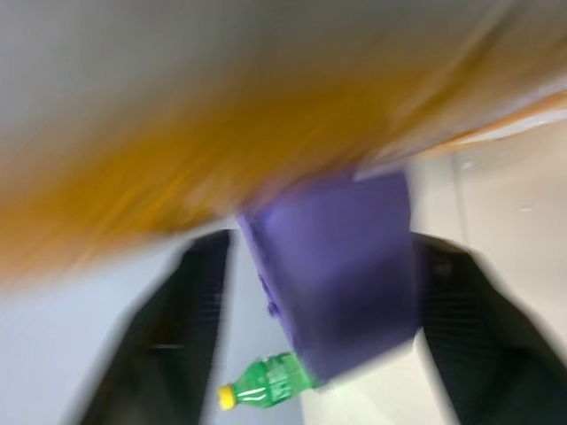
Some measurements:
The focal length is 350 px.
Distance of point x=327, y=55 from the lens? 0.062 m.
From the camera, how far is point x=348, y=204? 0.075 m.
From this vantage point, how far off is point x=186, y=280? 0.080 m.
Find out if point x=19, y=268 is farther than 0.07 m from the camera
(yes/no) Yes.
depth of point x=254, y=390 0.468 m.
